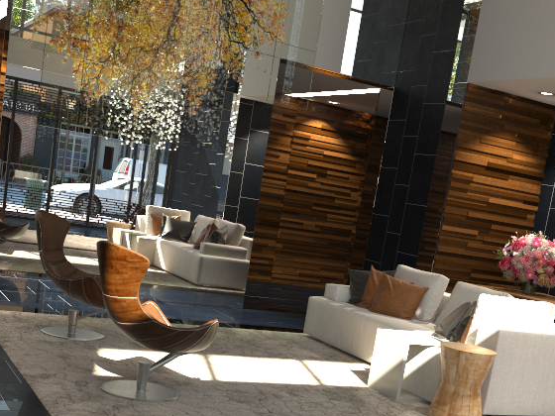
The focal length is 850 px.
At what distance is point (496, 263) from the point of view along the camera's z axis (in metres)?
9.61

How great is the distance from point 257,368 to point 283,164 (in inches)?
273

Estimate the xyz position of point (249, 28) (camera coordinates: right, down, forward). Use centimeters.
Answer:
(-26, -168, 857)

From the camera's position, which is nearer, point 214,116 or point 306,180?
point 214,116

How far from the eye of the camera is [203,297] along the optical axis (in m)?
9.57

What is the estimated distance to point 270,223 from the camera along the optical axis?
13.1 metres

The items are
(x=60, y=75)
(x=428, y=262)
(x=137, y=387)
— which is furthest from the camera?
(x=428, y=262)

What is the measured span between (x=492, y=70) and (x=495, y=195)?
4.60 feet

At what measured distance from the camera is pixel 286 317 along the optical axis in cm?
964

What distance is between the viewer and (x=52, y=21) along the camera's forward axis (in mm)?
7769

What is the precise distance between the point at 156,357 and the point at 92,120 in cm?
260

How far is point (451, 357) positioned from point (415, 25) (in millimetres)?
5521

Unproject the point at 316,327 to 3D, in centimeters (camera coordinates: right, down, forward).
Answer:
(38, 116, 822)

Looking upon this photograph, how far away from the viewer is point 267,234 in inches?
516

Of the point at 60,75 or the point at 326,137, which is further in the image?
the point at 326,137

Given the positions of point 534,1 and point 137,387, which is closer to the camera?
point 137,387

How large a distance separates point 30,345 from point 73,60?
11.8 ft

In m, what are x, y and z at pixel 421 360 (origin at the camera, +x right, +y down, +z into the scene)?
(1.07, 1.13, 6.24)

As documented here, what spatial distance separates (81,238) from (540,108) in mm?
5173

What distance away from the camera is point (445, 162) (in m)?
9.32

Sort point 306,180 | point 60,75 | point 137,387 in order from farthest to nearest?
point 306,180 → point 60,75 → point 137,387

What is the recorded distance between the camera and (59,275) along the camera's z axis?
677 centimetres

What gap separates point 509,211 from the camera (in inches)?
378
